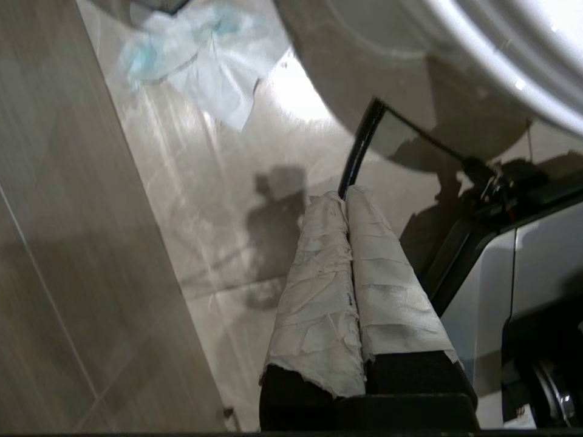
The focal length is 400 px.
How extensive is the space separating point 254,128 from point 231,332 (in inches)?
14.21

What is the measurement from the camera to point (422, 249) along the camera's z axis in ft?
2.144

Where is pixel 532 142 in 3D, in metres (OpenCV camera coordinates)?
(0.379, -0.119, 0.607)

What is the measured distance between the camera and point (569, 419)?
471mm

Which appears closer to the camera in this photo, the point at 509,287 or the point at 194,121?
the point at 509,287

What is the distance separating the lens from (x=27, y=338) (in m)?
0.355

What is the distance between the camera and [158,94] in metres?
0.639

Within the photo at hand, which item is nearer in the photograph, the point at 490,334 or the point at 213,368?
the point at 490,334

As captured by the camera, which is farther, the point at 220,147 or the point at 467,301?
the point at 220,147

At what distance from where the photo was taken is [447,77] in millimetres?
596

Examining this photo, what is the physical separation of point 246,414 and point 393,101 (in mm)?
617

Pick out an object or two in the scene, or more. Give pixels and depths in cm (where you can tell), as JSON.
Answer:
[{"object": "floor", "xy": [274, 243], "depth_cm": 67.3}, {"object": "toilet bowl", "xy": [523, 67]}]

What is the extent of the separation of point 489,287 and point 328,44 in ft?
1.379

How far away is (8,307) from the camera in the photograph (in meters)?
0.346

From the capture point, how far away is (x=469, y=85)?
596 millimetres

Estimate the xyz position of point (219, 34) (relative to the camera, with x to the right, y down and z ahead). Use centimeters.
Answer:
(-11.0, -28.3, 61.1)

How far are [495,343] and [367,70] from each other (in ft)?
1.383

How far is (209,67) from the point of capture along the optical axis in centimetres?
62.5
